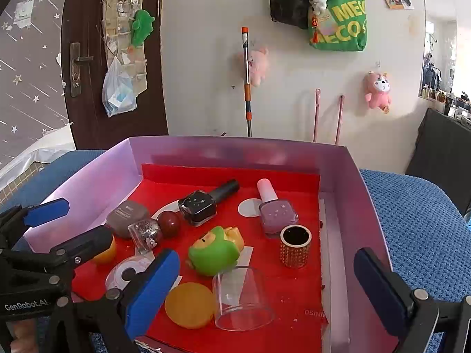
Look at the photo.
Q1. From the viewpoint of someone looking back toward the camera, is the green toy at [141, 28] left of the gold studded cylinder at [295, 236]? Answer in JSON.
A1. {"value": "no"}

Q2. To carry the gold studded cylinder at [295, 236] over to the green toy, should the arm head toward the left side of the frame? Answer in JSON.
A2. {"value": "yes"}

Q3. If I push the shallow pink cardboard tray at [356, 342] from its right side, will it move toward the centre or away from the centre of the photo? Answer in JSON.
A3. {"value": "toward the centre"}

